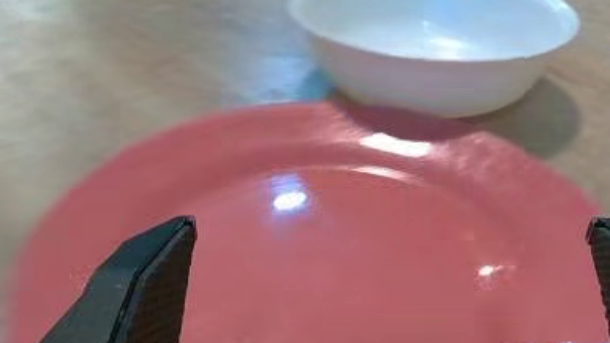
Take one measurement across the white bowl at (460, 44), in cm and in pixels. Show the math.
True size: about 12.7 cm
Edges: (298, 25), (554, 55)
Size in the image = sqrt((554 - 298)^2 + (55 - 25)^2) = 258 px
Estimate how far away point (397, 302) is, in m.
0.213
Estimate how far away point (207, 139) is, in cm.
27.5
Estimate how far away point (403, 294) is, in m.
0.215
